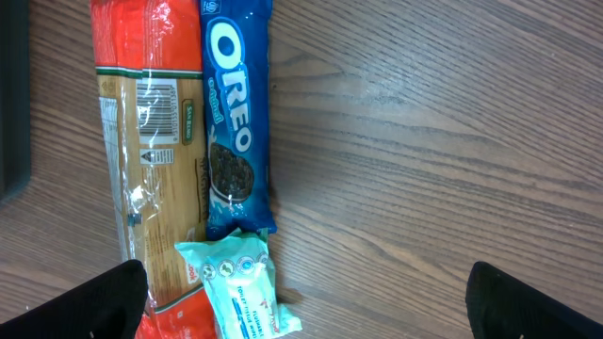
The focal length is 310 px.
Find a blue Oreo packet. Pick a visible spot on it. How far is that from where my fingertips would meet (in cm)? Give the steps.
Where the fingertips would meet: at (300, 278), depth ≈ 9.5 cm
Blue Oreo packet: at (236, 19), depth ≈ 19.9 cm
Forward = object depth - fingertip depth = 19.9 - 9.5 = 10.4 cm
Right of the fingertips ≈ -4.3 cm
Down from the fingertips ≈ -13.2 cm
Straight-line distance = √(forward² + right² + down²) = √(10.4² + (-4.3)² + (-13.2)²) = 17.3 cm
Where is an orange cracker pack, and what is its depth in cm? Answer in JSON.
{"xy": [145, 29], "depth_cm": 19.1}
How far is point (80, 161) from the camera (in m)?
0.264
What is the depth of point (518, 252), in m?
0.283
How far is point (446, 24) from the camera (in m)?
0.231
